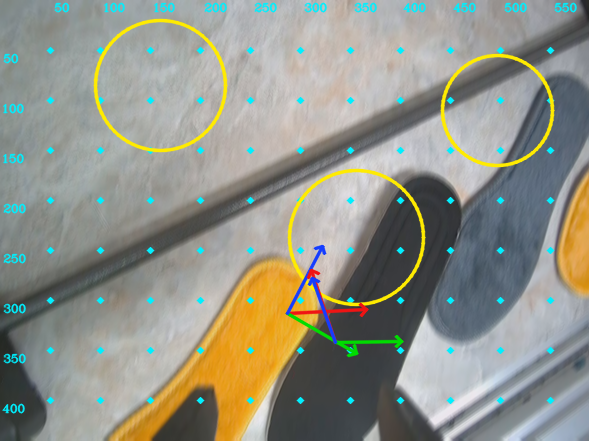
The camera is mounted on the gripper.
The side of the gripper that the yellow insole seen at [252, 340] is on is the left.
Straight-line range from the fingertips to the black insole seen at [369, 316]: 14.7 cm.
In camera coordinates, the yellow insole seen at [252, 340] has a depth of 21.4 cm.
